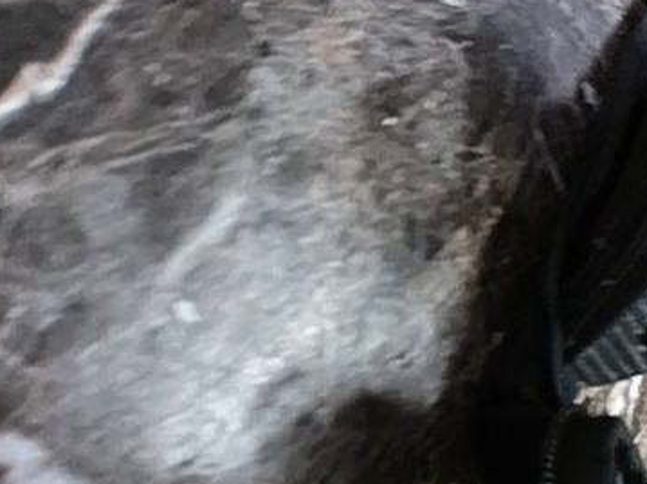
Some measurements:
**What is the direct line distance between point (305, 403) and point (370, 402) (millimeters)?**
About 14 mm, straight-line.

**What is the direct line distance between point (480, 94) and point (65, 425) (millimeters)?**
About 102 mm, straight-line.

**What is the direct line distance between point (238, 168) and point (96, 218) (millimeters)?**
About 23 mm, straight-line.

